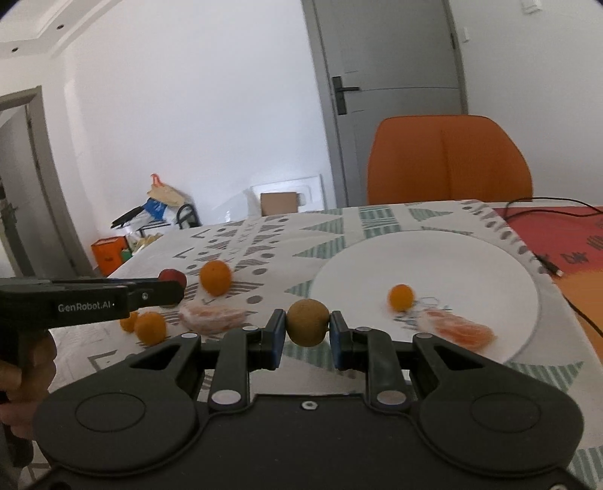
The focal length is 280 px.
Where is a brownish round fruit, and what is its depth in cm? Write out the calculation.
Pixel: (308, 315)
Endpoints: (308, 299), (308, 347)
Size in pixels = 347 − 299 = 48 px
True size ≈ 2.3 cm
Distance from the camera = focal length × true size ÷ size in pixels = 280 × 2.3 ÷ 48 = 13.4 cm
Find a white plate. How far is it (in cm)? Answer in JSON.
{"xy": [461, 274], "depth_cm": 26.1}
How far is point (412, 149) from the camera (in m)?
0.680
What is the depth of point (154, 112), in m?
1.634
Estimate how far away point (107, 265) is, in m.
2.132
